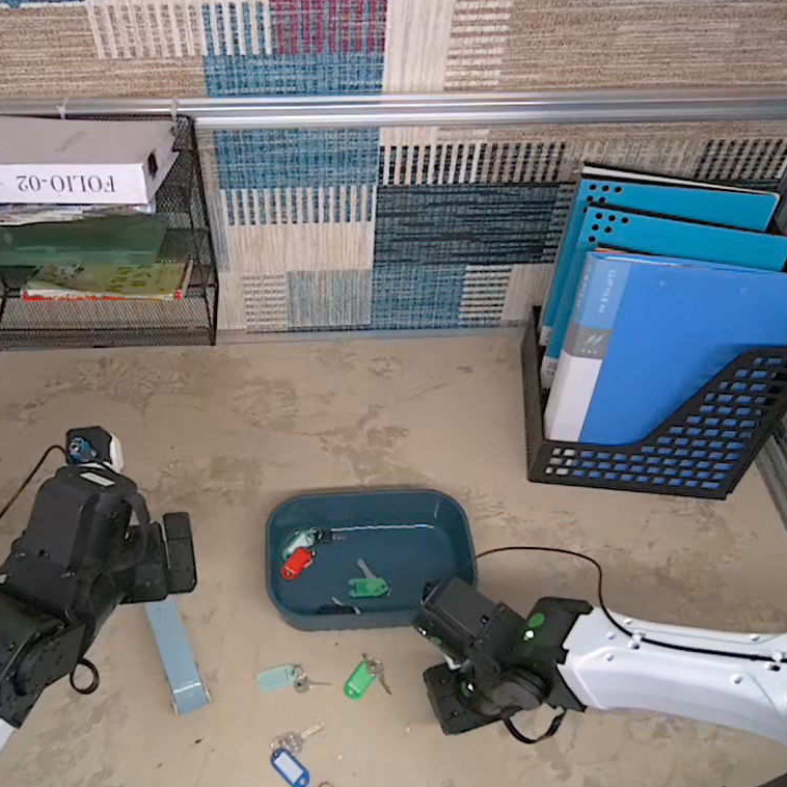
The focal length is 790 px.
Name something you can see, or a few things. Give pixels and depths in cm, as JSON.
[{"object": "colourful magazine on shelf", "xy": [115, 279], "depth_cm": 102.2}, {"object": "blue clip file folder", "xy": [651, 334], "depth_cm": 89.1}, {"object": "black wire shelf rack", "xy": [29, 275], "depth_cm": 102.0}, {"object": "green book on shelf", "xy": [128, 238], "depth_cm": 104.6}, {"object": "black mesh file holder", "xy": [701, 451], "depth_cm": 97.4}, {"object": "white folio box", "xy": [57, 157], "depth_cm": 83.0}]
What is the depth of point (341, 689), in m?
0.890
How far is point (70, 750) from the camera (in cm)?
85.1
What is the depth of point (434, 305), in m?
1.240
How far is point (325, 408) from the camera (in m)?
1.145
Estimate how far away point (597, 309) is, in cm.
90.3
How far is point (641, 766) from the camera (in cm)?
83.6
